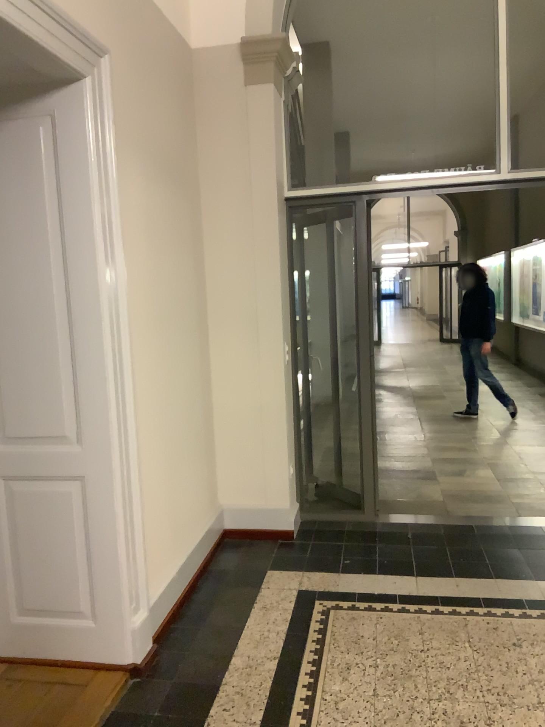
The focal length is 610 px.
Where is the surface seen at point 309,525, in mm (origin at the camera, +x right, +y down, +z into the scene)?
(248, 1107, 3961)

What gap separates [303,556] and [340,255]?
6.21ft

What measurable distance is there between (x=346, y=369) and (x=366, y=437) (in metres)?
0.47

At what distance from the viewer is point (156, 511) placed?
110 inches

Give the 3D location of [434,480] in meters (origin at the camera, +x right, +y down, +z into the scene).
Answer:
(1.26, 0.96, 4.69)

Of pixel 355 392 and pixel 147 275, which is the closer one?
pixel 147 275

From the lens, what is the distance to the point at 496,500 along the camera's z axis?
13.9ft

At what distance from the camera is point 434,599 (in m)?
2.97

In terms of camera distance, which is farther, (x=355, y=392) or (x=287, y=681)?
(x=355, y=392)

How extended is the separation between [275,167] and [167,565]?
2.42m

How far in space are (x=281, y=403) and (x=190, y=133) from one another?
68.4 inches

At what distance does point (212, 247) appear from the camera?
12.3 feet

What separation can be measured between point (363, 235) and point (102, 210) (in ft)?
6.70

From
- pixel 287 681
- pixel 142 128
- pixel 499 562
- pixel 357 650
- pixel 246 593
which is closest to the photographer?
pixel 287 681

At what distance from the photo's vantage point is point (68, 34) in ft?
6.82

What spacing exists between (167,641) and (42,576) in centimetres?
64

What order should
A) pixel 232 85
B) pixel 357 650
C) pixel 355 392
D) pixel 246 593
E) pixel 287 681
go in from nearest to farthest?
pixel 287 681 < pixel 357 650 < pixel 246 593 < pixel 232 85 < pixel 355 392

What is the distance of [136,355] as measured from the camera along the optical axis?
8.79 feet

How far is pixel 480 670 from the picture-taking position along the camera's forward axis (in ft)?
7.96

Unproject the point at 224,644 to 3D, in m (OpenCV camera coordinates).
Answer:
(-0.21, 1.27, 2.67)

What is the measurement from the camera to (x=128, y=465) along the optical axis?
2441mm

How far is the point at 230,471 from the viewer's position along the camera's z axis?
3889 mm
